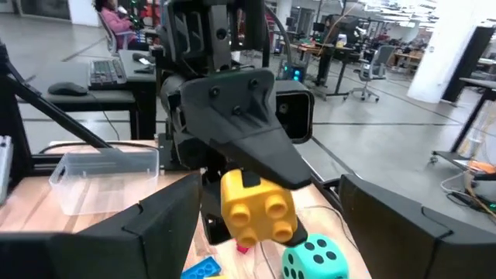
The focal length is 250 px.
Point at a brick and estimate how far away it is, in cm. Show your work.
Position in the image: (256, 203)
Opposite edges: (221, 213), (293, 200)
Span in the image = √((293 − 221)² + (213 − 200)²) = 73 px
Real span ≈ 3.2 cm
Distance from the camera = focal length × real span / span in the image = 250 × 3.2 / 73 = 11.0 cm
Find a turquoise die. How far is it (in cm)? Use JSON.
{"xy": [316, 257], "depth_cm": 39.5}
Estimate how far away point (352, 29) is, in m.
4.603
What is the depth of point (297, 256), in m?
0.400
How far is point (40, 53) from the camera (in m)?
3.507
